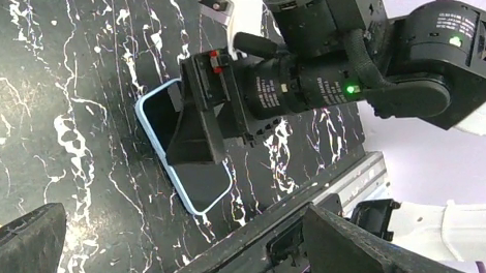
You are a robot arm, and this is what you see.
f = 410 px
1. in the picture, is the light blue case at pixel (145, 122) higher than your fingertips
Yes
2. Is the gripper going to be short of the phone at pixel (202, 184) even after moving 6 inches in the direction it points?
Yes
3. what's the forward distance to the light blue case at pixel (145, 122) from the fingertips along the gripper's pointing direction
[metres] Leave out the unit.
0.233
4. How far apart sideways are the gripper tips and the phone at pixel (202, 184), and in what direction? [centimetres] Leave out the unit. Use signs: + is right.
1.7
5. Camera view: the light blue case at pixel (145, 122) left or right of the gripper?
left
